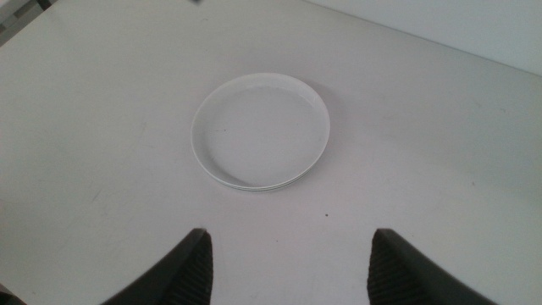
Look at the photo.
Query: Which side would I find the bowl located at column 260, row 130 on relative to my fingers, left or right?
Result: Left
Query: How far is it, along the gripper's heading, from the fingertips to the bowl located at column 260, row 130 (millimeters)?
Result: 411 millimeters
